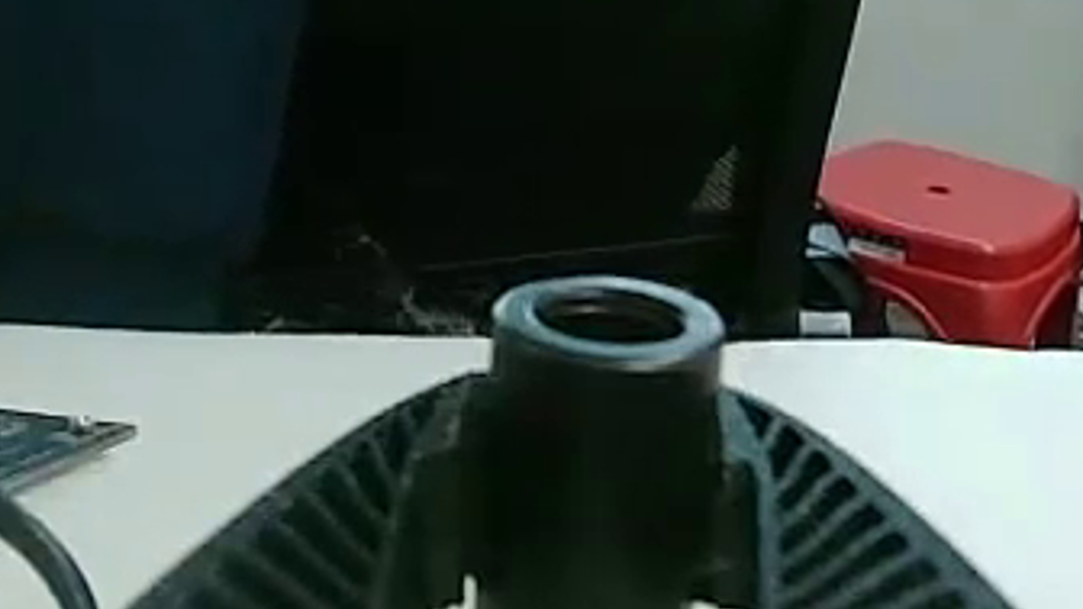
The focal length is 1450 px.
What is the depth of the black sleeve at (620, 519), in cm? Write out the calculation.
True span ≈ 2.1 cm
Endpoints: (473, 516), (715, 521)
Span in the image = √((715 − 473)² + (521 − 516)²) = 242 px
Depth = focal length × true span / span in the image = 1450 × 2.1 / 242 = 12.6 cm
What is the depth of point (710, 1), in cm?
77.5
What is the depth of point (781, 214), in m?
0.87
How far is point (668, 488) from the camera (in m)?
0.13
